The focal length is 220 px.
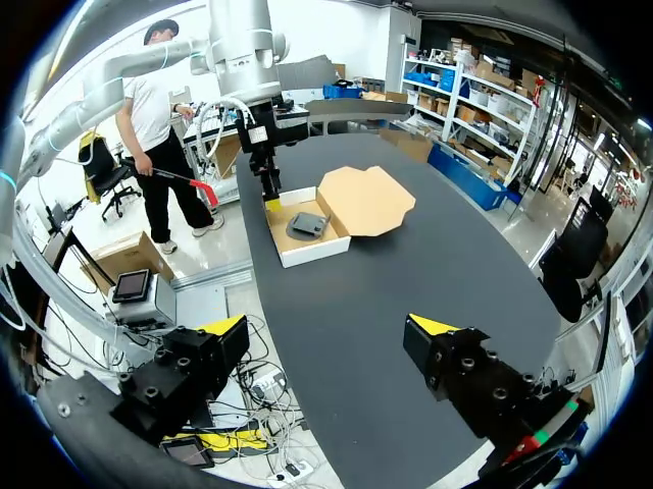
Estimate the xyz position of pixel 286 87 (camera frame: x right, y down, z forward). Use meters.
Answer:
(-0.611, -2.264, 2.420)

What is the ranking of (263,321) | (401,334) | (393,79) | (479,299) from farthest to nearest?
(393,79) → (263,321) → (479,299) → (401,334)

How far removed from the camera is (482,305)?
364 mm

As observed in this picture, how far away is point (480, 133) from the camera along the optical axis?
1928 millimetres

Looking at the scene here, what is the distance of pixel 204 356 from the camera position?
0.203ft

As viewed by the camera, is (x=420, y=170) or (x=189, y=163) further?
(x=189, y=163)

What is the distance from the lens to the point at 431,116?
9.533ft

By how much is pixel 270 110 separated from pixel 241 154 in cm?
59.4

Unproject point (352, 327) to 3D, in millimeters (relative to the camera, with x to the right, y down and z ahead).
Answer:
(39, 138, 340)

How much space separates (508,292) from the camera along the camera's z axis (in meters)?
0.38

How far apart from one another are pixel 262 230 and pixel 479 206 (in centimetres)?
242.1

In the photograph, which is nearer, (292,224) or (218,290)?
(292,224)

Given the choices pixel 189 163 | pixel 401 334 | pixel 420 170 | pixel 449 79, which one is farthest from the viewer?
pixel 449 79

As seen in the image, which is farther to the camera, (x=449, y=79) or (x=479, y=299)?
(x=449, y=79)

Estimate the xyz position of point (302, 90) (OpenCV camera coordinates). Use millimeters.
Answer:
(-341, -2008, 2237)

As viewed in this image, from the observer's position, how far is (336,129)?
104.81 inches

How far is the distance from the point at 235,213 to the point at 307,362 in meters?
1.62

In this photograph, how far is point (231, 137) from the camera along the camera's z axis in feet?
4.56

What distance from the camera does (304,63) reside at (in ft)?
7.65

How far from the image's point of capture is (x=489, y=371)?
0.05 meters

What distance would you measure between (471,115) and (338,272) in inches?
117.50

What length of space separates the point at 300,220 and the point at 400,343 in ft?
1.10

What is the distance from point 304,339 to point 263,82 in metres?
0.41
